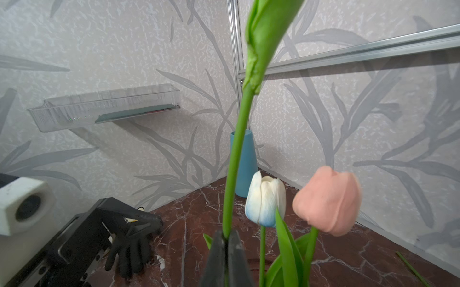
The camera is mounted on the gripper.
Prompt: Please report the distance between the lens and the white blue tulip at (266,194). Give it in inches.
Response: 5.4 inches

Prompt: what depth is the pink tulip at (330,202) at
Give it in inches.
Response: 4.1 inches

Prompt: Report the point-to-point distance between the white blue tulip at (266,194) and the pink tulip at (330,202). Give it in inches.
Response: 1.9 inches

